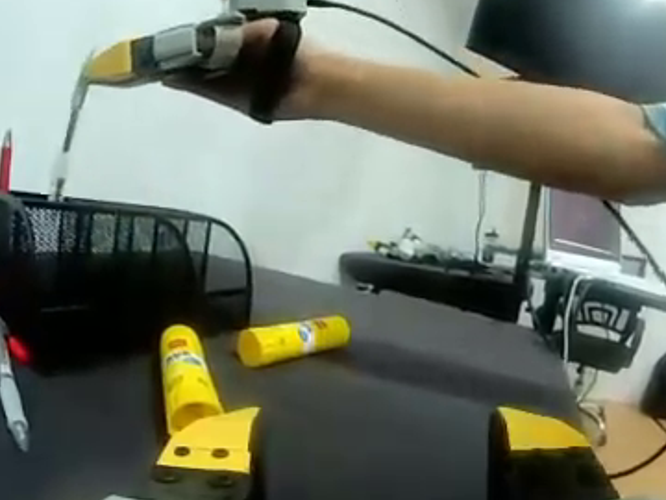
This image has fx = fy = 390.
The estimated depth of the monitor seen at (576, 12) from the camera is 50.6cm.
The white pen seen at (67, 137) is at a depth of 26.6cm.
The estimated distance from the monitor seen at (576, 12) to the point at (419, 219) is 151.6cm.
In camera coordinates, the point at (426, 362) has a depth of 35.4cm.
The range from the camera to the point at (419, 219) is 199.7cm.
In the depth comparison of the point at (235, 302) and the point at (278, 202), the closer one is the point at (235, 302).
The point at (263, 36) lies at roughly 26.2cm from the camera.
